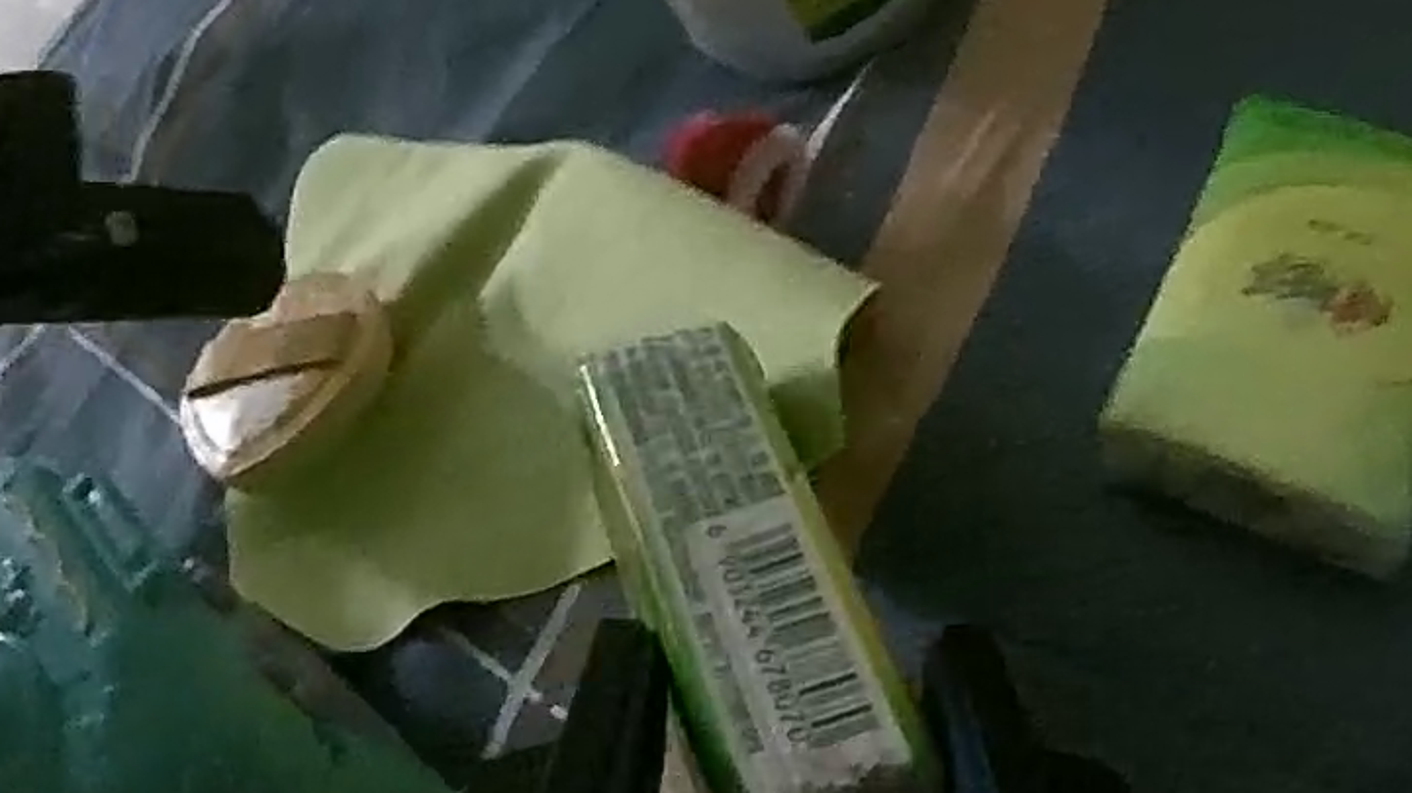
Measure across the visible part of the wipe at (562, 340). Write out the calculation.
Actual span ≈ 8.2 cm
Endpoints: (509, 595), (602, 150)
Span in the image = sqrt((602 - 509)^2 + (595 - 150)^2) = 455 px
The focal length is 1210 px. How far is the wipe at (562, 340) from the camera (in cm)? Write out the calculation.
Depth = focal length * actual span / span in the image = 1210 * 8.2 / 455 = 21.8 cm
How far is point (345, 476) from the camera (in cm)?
23.1
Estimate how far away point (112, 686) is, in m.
0.126
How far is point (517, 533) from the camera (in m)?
0.214
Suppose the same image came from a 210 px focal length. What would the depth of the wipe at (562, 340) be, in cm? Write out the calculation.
Depth = focal length * actual span / span in the image = 210 * 8.2 / 455 = 3.8 cm
